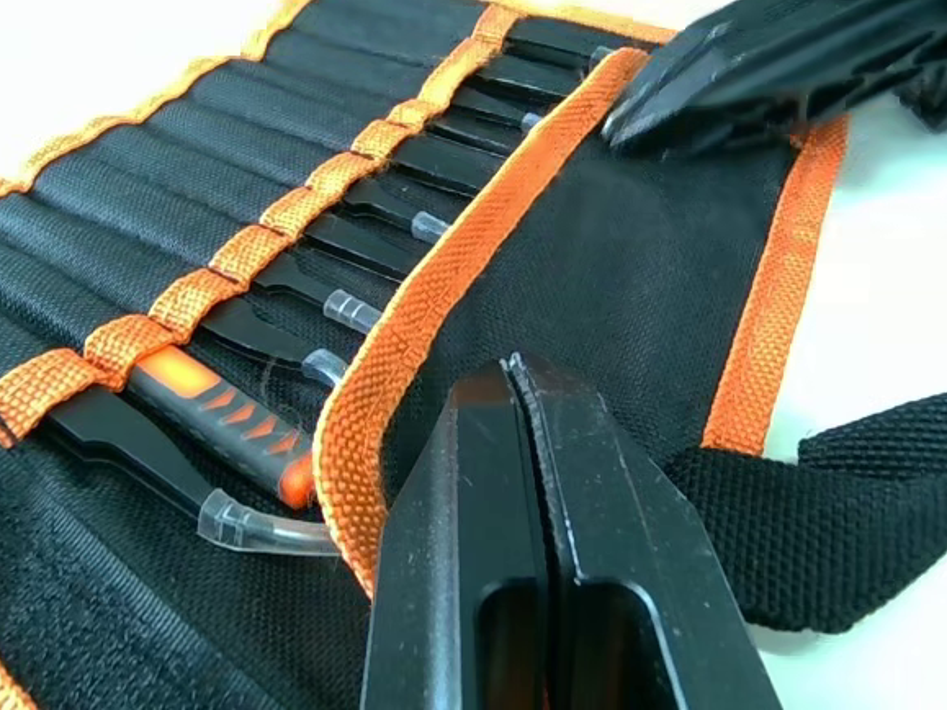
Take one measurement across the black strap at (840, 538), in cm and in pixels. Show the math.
Real span ≈ 2.7 cm
Endpoints: (818, 433), (858, 622)
Apparent span = √((858 − 818)² + (622 − 433)²) = 193 px
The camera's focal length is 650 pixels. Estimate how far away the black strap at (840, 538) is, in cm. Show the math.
Depth = focal length × real span / apparent span = 650 × 2.7 / 193 = 9.1 cm
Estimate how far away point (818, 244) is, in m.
0.130
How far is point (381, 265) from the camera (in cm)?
11.5
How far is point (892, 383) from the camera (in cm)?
12.2
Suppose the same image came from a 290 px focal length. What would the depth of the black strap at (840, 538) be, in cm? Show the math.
Depth = focal length × real span / apparent span = 290 × 2.7 / 193 = 4.1 cm
